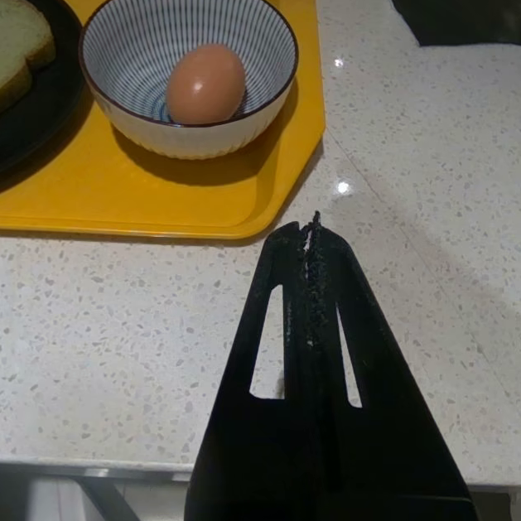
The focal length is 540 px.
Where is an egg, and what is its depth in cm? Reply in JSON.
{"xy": [207, 78], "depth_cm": 28.9}
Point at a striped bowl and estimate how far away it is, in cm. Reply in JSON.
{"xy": [171, 16], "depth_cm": 31.5}
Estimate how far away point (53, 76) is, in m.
0.324
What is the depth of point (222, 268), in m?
0.289
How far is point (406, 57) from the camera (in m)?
0.379
